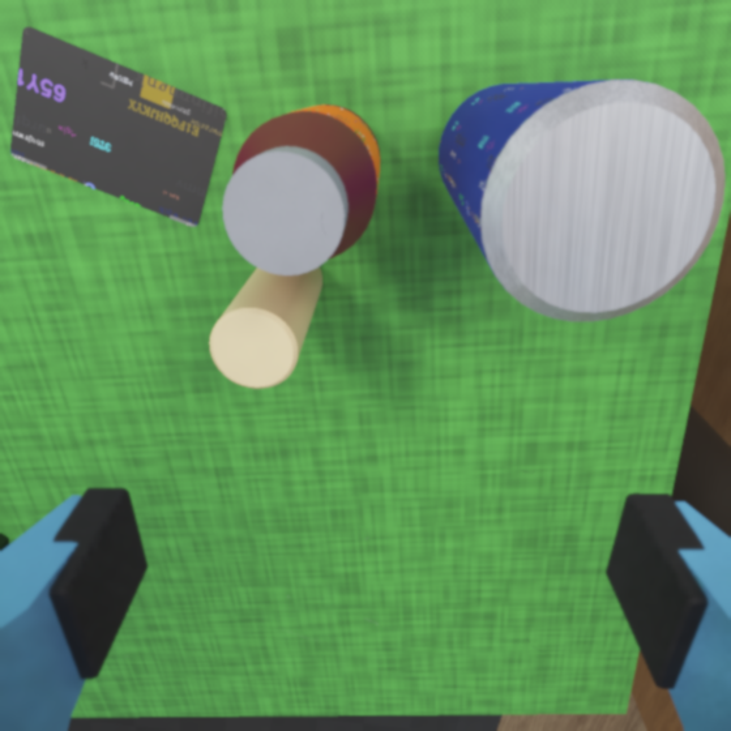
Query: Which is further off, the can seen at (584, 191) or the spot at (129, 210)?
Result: the spot at (129, 210)
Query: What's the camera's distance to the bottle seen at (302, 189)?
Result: 0.137 m
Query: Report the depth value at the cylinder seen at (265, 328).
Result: 0.193 m
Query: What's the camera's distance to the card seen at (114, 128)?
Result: 0.245 m
